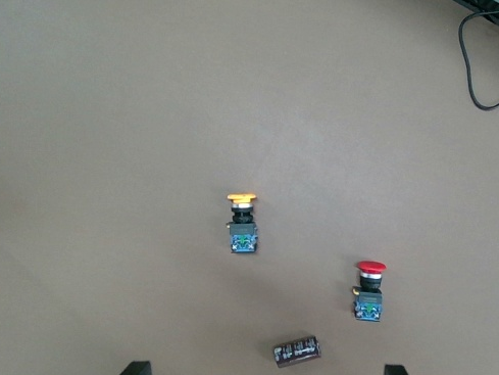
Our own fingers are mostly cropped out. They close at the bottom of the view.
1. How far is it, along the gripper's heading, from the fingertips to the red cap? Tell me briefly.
37.9 cm in the pointing direction.
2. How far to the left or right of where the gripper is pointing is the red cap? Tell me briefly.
11.3 cm to the right, approximately.
